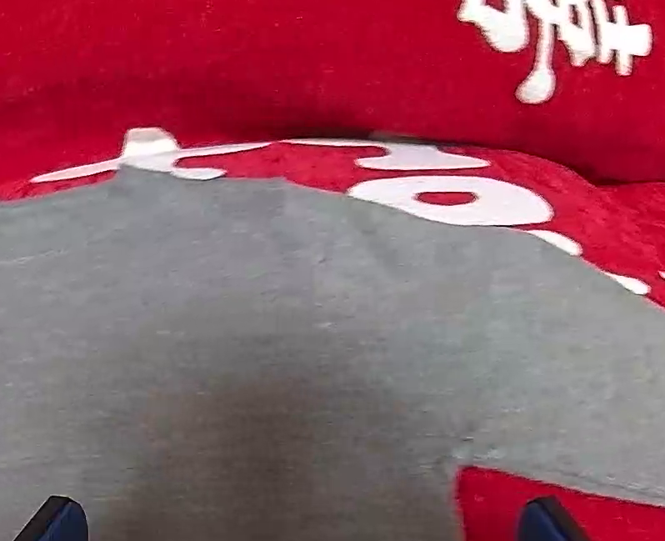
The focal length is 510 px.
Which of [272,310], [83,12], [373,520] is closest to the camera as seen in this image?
[373,520]

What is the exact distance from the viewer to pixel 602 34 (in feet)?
1.112

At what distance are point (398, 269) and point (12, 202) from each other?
0.869 ft

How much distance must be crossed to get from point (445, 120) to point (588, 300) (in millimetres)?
185

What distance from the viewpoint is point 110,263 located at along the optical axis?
247mm

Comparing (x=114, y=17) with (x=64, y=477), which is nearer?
(x=64, y=477)

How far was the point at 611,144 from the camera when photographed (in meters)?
0.392

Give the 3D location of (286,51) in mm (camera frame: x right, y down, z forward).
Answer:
(-28, -145, 316)

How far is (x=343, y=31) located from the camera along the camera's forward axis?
1.032ft

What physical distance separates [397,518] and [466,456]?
37mm

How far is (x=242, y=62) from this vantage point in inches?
12.49

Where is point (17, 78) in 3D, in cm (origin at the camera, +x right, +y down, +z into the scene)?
(-21.4, -14.4, 29.3)

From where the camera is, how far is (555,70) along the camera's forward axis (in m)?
0.346

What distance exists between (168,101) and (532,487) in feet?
1.055

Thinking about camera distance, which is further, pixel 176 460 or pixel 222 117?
pixel 222 117

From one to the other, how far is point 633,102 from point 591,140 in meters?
0.055

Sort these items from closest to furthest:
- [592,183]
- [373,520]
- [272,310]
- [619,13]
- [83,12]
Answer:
[373,520] → [272,310] → [83,12] → [619,13] → [592,183]

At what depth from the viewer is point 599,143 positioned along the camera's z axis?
0.391 m

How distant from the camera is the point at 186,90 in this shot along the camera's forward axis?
0.328m

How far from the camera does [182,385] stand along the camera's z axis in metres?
0.192

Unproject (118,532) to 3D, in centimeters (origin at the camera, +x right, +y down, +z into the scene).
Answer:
(-7.1, 8.5, 14.4)

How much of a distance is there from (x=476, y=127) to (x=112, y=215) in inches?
10.58

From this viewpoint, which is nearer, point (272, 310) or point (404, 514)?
point (404, 514)
